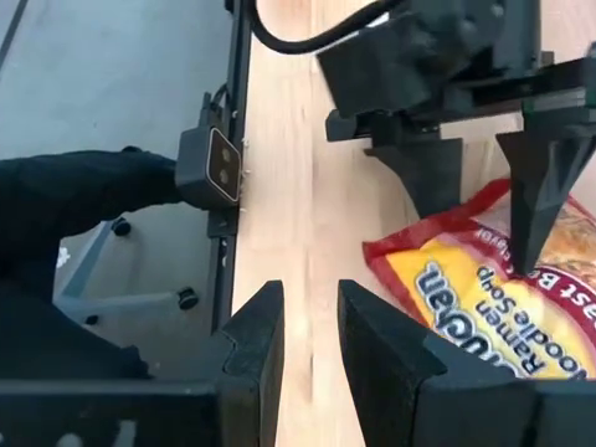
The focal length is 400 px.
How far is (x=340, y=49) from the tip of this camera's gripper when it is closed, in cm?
11.1

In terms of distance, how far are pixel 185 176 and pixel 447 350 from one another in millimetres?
222

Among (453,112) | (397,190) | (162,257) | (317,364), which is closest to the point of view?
(453,112)

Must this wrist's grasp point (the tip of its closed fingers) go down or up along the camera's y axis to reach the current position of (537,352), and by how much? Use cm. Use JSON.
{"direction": "down", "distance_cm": 4.0}

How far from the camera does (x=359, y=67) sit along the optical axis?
16.8cm

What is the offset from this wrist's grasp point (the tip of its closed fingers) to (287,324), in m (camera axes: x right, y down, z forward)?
(-0.012, 0.046, 0.148)

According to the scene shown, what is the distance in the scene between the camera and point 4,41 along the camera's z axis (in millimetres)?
2031

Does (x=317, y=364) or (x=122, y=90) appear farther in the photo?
(x=122, y=90)

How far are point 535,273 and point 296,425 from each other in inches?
6.00

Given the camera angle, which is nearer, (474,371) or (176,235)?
(474,371)

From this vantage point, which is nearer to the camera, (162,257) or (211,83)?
(162,257)

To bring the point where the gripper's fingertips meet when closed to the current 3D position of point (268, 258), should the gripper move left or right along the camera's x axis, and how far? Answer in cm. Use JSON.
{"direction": "left", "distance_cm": 2.5}

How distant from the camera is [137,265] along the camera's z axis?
1291 mm

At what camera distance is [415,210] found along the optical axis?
0.266 meters

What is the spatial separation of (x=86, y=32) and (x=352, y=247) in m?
2.159

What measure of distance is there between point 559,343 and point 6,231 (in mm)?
840

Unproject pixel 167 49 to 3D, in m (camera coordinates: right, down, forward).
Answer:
(-0.557, -0.740, 1.678)

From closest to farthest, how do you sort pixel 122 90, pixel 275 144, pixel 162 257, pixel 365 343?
pixel 365 343 < pixel 275 144 < pixel 162 257 < pixel 122 90

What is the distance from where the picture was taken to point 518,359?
7.47 inches

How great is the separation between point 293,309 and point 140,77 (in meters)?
1.680

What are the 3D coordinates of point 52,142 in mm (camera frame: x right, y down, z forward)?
(-1039, -345, 1646)

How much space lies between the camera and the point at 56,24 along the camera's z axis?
6.540ft

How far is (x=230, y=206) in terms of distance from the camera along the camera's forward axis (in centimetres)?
28.8

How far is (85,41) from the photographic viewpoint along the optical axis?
6.131ft

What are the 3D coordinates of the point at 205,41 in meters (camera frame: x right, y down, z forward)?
(-0.379, -0.743, 1.626)

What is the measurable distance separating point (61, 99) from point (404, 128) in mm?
1948

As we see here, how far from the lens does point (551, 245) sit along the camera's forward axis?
0.208m
